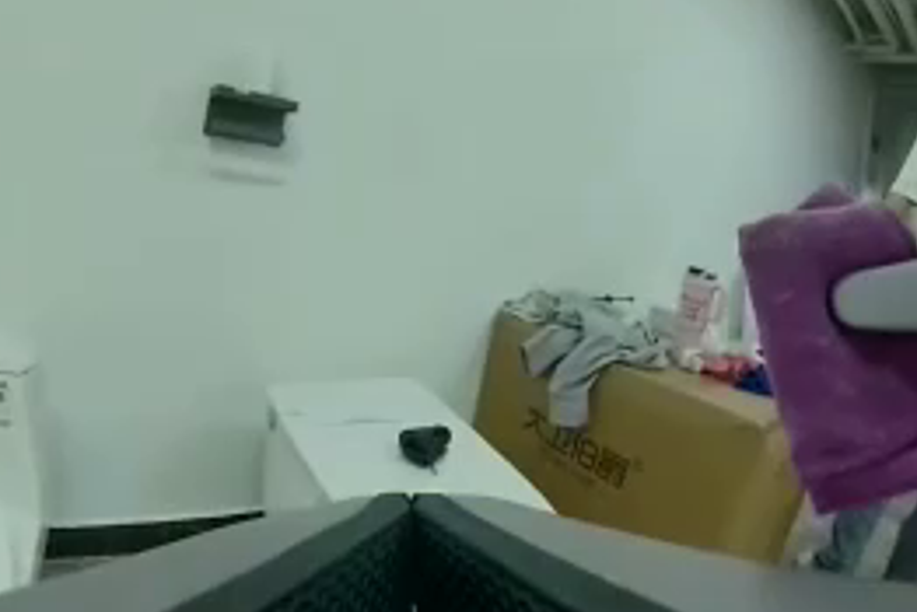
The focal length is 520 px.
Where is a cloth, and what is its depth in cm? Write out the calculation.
Pixel: (586, 333)
Endpoints: (529, 373), (635, 320)
Size in pixels = √((635 − 529)² + (373 − 320)²) = 119 px
Real size ≈ 29.8 cm
Depth = focal length × real size / size in pixels = 520 × 29.8 / 119 = 130.2 cm
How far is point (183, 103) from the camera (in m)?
0.99
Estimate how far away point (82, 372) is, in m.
0.97
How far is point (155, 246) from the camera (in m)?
1.02
